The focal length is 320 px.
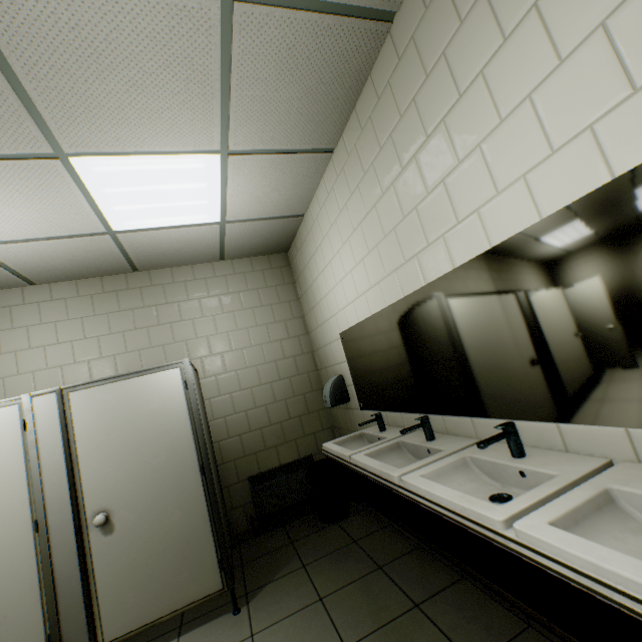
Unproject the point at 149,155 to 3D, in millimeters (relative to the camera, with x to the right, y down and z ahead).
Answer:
(-1185, -1144, 2225)

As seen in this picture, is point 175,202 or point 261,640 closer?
point 261,640

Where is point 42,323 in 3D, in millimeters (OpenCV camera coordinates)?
(-3022, 27, 3484)

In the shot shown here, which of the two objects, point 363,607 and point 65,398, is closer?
point 363,607

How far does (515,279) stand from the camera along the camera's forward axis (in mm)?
1402

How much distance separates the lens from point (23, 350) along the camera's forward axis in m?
3.38

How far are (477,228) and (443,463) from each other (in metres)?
1.14

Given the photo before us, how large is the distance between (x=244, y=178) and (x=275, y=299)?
73.1 inches

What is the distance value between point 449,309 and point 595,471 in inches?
36.7

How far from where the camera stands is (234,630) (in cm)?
225

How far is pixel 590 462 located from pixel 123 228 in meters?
3.57

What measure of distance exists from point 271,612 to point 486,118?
330 centimetres

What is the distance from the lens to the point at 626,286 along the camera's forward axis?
41.1 inches

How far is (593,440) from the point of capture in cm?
123

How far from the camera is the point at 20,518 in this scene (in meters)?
2.17

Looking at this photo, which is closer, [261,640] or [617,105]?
[617,105]

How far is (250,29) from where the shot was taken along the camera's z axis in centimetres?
161

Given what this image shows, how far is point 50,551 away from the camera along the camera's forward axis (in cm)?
219

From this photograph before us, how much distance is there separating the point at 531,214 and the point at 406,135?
0.92m

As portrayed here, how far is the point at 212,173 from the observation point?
254 cm

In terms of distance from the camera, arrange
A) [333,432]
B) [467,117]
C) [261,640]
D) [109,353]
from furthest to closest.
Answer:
[333,432]
[109,353]
[261,640]
[467,117]

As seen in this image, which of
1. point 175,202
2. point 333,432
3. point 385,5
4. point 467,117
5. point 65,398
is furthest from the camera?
point 333,432

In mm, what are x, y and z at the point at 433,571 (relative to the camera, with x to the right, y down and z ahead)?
(805, 1786, 2291)
